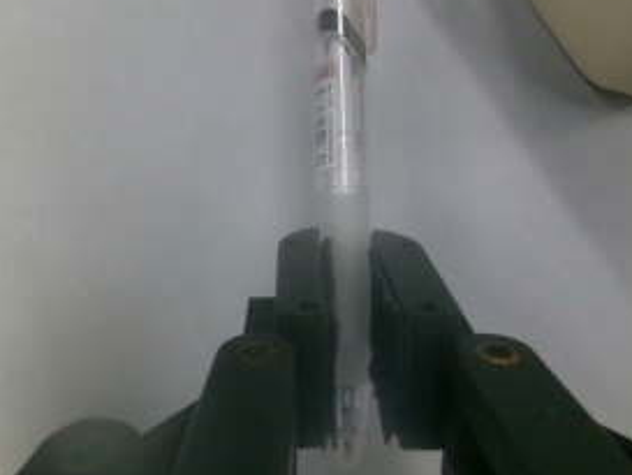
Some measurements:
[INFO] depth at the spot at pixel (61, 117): 155 millimetres
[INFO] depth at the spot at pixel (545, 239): 140 millimetres
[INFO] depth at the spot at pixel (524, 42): 156 millimetres
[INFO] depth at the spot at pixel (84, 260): 143 millimetres
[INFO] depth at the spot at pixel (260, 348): 69 millimetres
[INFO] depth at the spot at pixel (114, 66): 159 millimetres
